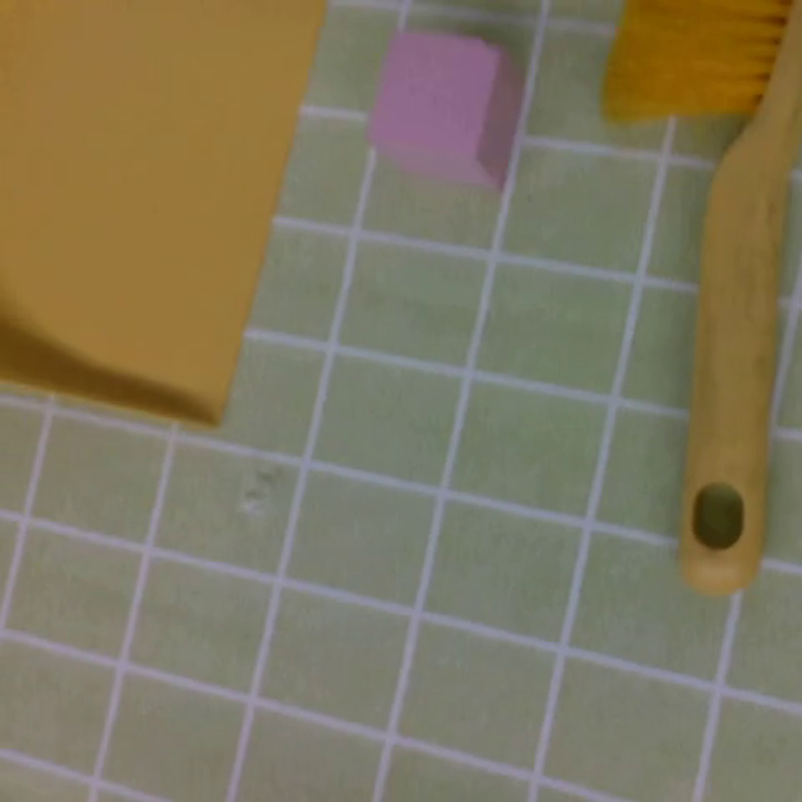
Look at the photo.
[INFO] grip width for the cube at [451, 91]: 4.3 centimeters.
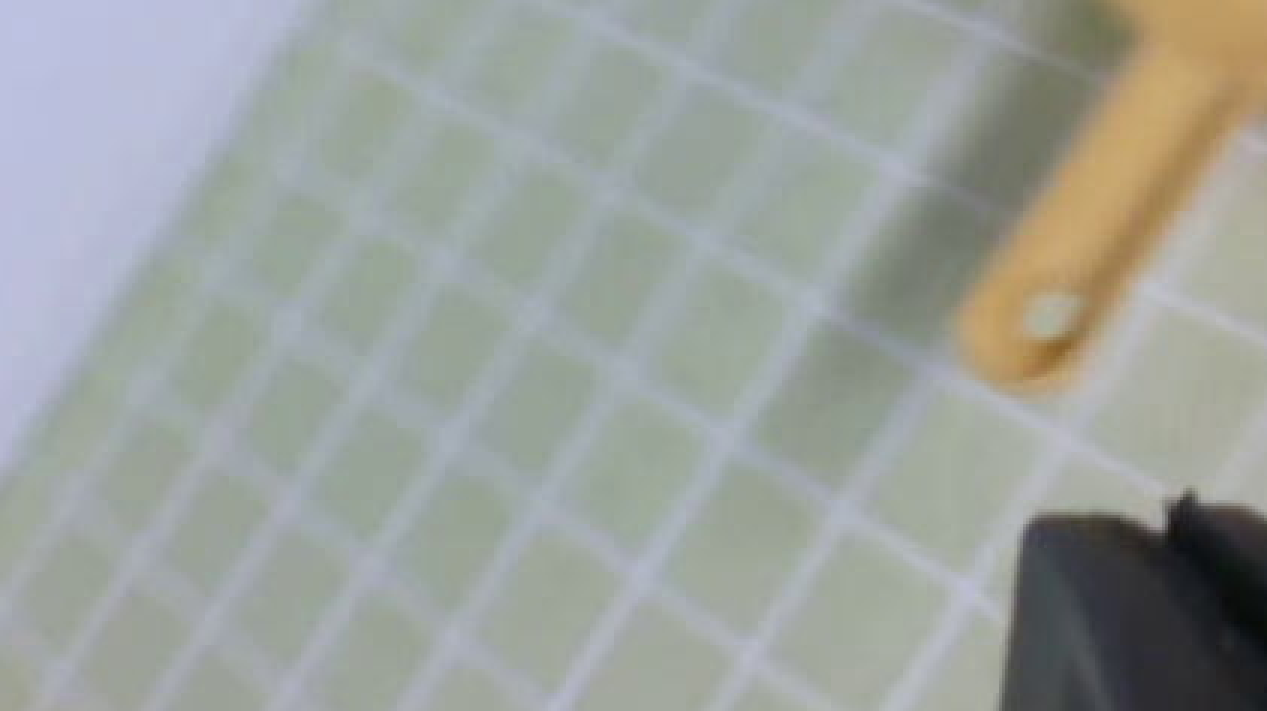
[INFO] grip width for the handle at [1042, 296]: 3.0 centimeters.
